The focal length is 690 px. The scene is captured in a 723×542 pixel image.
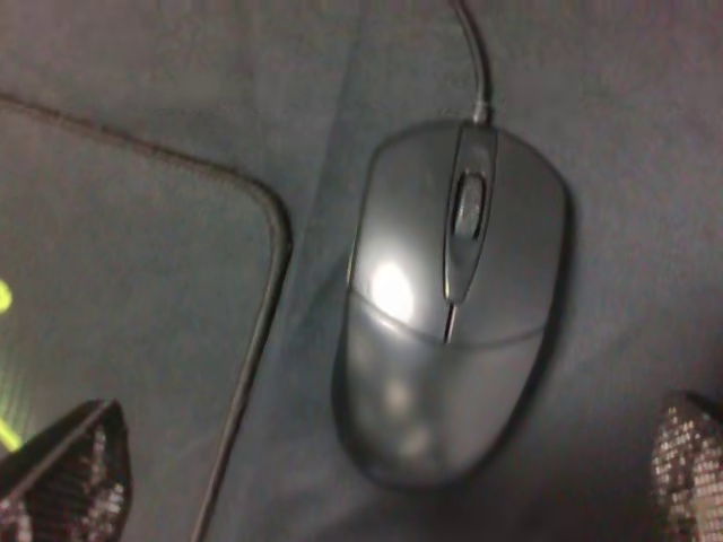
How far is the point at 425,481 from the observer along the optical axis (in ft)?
0.712

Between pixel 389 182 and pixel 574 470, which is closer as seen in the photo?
pixel 389 182

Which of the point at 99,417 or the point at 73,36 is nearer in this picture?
the point at 99,417

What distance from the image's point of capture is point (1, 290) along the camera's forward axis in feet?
0.732

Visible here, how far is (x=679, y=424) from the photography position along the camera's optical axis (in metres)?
0.120

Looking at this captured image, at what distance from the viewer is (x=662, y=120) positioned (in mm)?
217

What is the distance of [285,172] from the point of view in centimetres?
21.8

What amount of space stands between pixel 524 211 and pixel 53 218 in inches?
5.73

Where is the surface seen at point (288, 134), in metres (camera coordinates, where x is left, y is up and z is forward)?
(0.024, 0.043, 0.216)

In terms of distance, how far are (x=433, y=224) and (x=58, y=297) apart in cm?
12.4

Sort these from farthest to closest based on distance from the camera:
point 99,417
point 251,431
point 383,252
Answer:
point 251,431, point 383,252, point 99,417

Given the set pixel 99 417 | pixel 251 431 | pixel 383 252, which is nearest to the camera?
pixel 99 417

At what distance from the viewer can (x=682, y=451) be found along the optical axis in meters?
0.120

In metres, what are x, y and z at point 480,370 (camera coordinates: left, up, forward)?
(-0.033, -0.028, 0.196)

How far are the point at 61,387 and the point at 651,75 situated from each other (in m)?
0.213

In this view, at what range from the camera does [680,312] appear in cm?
22.7

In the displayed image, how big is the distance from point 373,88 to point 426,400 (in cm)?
9.7

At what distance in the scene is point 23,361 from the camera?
0.226 m

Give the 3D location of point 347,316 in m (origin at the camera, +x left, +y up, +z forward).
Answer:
(0.005, -0.013, 0.205)

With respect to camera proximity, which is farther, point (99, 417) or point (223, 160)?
point (223, 160)

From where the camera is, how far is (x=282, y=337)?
0.746ft

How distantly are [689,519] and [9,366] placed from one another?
0.203 metres

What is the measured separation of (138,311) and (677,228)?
0.576 ft
